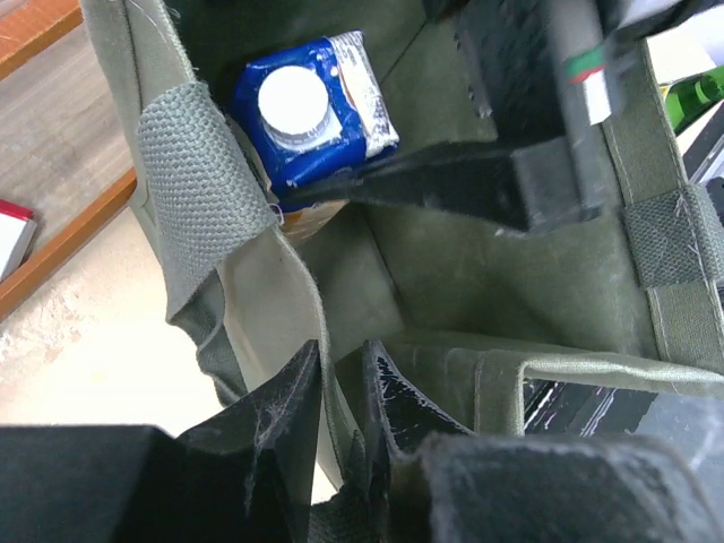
How far into the scene is the spot at [313, 123], counting from the camera? Roughly is fine. Say it as you would aloud. Answer: eighteen centimetres
How far into the scene is the spot at [210, 184], counting from the camera? Roughly is fine. Say it as you would aloud. Answer: twelve centimetres
How far into the scene is the spot at [524, 82], counting from the camera? Roughly is fine. Say it as you would aloud. Answer: eleven centimetres
